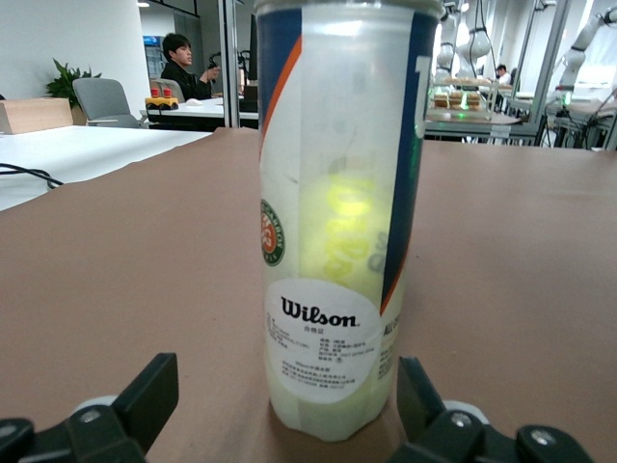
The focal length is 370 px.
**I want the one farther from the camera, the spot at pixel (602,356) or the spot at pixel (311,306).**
the spot at pixel (602,356)

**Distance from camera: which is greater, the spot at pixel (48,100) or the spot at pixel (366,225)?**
the spot at pixel (48,100)

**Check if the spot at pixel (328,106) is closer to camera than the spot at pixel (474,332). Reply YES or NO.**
YES

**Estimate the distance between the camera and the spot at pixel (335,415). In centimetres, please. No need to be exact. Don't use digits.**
nineteen centimetres

